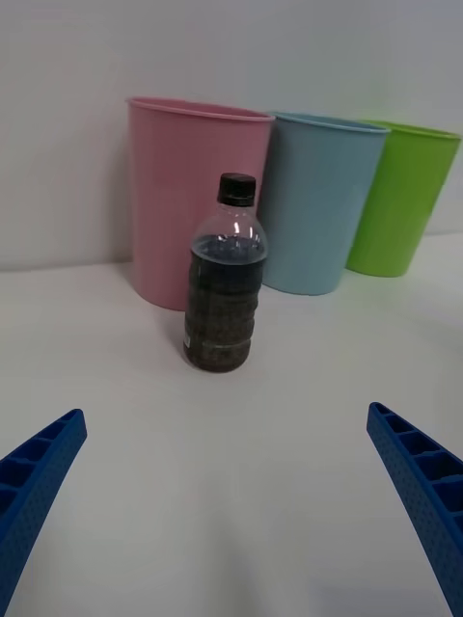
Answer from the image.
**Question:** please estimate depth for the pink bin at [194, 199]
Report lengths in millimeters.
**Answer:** Looks like 395 mm.

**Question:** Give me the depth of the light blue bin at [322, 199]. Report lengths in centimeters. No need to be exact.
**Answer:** Estimated at 47 cm.

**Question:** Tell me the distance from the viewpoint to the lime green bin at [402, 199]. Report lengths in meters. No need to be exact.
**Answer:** The lime green bin at [402, 199] sits about 0.56 m away.

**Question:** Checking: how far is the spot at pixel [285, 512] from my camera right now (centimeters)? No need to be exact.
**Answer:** Roughly 25 cm.

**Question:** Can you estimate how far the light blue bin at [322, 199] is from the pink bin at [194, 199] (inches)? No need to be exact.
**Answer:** Roughly 7 in in a straight line.

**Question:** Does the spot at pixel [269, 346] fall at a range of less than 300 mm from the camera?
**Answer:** no

